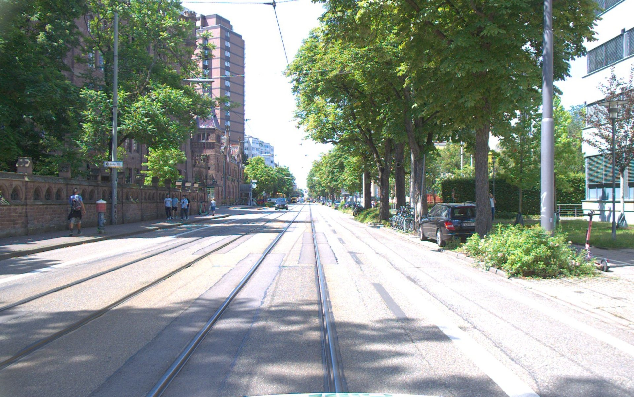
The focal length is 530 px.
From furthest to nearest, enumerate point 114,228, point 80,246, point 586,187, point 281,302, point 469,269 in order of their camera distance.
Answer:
1. point 586,187
2. point 114,228
3. point 80,246
4. point 469,269
5. point 281,302

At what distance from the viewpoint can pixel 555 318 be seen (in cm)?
709

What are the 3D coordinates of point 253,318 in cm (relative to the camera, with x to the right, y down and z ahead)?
(-89, 152, 694)

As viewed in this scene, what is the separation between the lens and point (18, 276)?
1075 cm

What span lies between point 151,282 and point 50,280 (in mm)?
2065

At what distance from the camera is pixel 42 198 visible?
21695mm

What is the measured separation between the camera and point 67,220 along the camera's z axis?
78.2ft

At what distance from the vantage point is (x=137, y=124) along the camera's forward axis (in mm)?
33162

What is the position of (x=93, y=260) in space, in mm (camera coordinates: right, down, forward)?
(-5856, 1580, 13657)

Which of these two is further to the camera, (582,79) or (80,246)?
(582,79)

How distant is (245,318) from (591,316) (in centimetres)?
474

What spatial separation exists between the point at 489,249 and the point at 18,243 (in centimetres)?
1495

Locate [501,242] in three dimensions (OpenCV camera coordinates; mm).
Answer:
(4084, 1025, 12133)

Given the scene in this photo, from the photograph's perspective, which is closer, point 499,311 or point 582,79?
point 499,311

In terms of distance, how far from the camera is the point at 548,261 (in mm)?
11348

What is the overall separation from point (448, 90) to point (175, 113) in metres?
24.0

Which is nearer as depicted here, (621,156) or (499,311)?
(499,311)

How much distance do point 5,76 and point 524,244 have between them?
21253mm

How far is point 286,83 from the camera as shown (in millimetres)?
31961

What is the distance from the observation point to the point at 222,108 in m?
37.5

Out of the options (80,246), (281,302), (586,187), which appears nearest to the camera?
(281,302)

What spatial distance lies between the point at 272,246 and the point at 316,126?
2225 centimetres

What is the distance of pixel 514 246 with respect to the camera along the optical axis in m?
11.7
